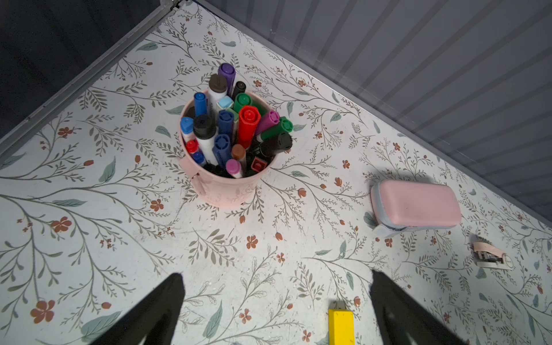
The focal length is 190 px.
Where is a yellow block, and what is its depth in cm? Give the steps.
Pixel: (340, 318)
Endpoints: (328, 327), (353, 327)
Size in pixels = 353 - 328 = 25 px
True size ≈ 3.1 cm
Distance = focal length * true size / size in pixels = 190 * 3.1 / 25 = 23.6 cm
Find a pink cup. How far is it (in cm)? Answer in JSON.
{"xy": [217, 189], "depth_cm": 18.6}
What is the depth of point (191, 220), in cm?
24.3
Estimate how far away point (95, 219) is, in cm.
21.4
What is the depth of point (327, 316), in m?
0.26
